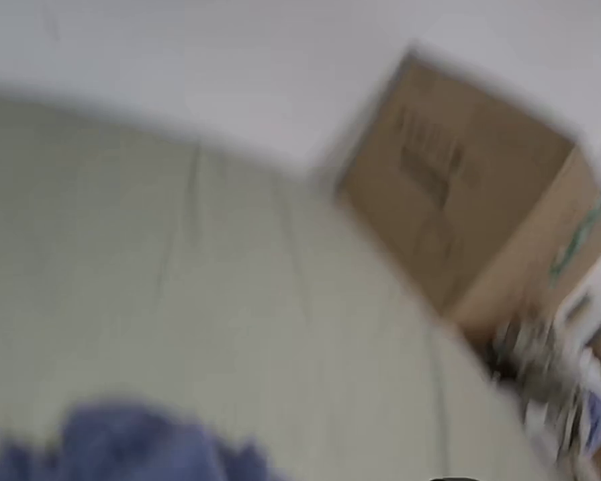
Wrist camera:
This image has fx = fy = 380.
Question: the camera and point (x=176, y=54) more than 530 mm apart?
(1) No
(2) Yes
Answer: (2)

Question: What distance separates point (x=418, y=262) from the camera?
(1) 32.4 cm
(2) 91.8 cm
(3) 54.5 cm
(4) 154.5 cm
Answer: (2)

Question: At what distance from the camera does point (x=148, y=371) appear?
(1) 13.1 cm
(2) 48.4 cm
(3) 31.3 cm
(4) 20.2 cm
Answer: (3)

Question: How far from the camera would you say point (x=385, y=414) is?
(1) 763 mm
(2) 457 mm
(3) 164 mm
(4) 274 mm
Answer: (2)

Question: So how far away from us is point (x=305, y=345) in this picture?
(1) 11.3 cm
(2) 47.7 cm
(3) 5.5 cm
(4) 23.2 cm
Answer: (2)

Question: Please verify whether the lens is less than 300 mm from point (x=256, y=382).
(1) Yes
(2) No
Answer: (2)

